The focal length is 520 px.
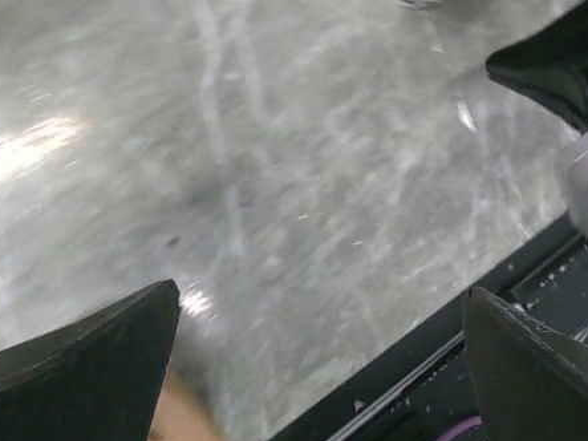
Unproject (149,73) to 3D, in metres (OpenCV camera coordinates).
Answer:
(-0.083, -0.085, 0.312)

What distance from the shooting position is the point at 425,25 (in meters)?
0.37

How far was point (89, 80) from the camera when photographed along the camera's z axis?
302mm

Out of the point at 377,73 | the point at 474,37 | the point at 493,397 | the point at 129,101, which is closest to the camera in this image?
the point at 493,397

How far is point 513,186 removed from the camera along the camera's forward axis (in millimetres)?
401

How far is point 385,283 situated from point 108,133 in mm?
206

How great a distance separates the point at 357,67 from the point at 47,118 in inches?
7.57

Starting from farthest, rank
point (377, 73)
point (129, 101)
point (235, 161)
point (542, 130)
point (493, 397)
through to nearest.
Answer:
1. point (542, 130)
2. point (377, 73)
3. point (235, 161)
4. point (129, 101)
5. point (493, 397)

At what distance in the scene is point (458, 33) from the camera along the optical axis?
0.38 meters

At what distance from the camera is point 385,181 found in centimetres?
36.5

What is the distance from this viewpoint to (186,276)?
12.83 inches

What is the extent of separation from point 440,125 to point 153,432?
0.28m

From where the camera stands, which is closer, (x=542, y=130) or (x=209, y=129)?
(x=209, y=129)

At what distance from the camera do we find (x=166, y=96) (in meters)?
0.32

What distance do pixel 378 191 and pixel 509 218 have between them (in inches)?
4.70

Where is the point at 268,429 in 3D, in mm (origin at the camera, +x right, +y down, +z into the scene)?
(-17, 142, 350)

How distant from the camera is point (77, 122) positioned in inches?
11.88

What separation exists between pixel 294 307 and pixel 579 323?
0.26 metres

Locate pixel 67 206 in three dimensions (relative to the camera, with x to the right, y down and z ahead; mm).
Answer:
(-127, -8, 303)

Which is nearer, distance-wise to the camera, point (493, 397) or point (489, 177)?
point (493, 397)

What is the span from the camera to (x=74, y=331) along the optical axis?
10.8cm

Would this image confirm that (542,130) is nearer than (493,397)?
No

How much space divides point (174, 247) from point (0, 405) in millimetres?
248
